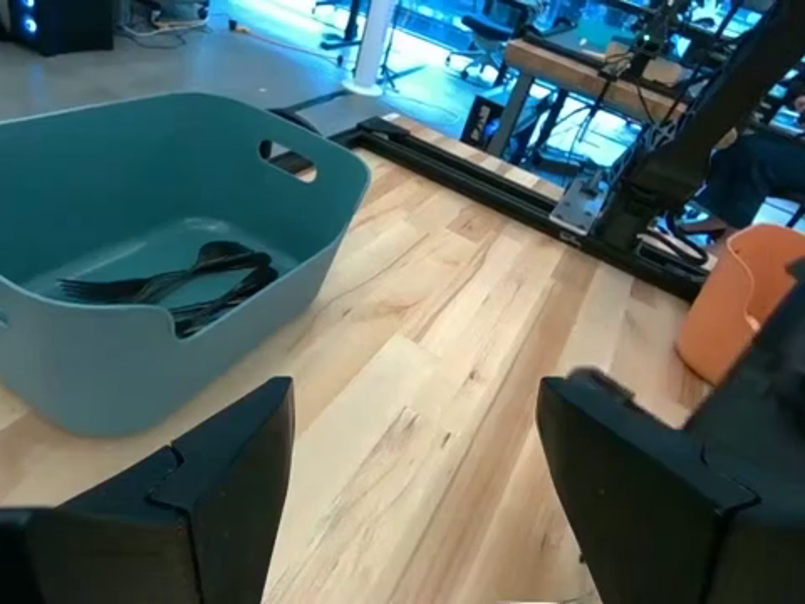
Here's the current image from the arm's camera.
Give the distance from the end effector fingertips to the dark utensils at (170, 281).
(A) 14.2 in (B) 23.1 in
(A) 14.2 in
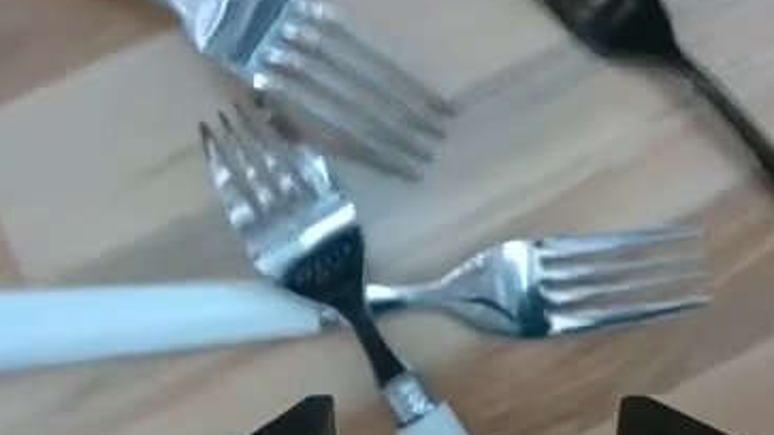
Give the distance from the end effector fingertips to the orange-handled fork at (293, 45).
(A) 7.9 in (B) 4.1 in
(B) 4.1 in
